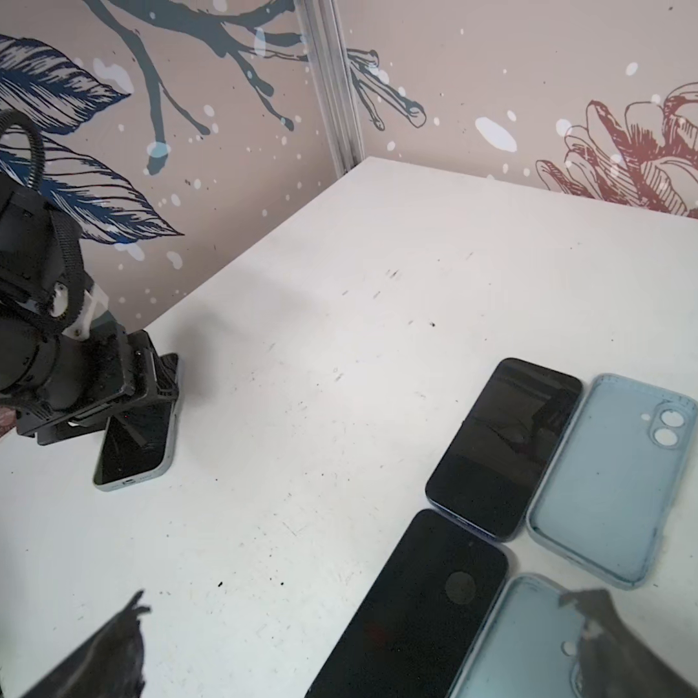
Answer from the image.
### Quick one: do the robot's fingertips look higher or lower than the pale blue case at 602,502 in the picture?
lower

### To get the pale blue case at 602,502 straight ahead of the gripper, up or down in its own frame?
down

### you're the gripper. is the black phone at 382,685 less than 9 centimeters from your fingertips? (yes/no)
no

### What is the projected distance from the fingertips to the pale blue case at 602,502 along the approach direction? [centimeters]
17.2 centimeters

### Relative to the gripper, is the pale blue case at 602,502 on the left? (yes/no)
no

